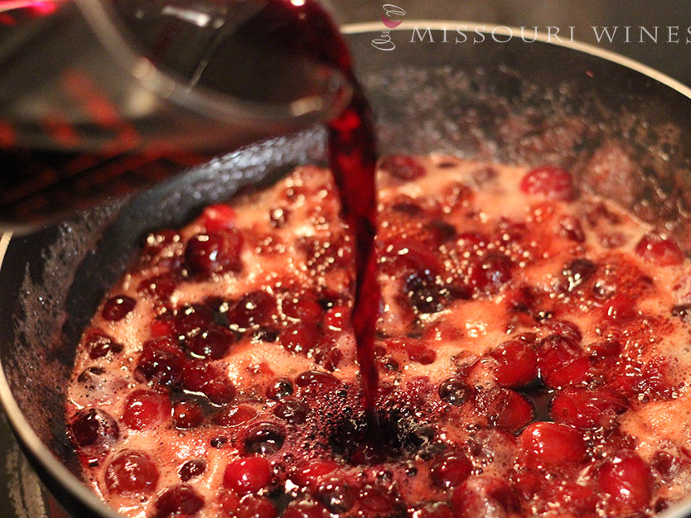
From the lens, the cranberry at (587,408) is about 0.317 m away.
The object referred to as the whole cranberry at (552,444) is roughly 0.017 m long.
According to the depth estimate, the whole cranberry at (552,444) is 0.306 m from the camera.
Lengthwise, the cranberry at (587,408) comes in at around 0.021 m.
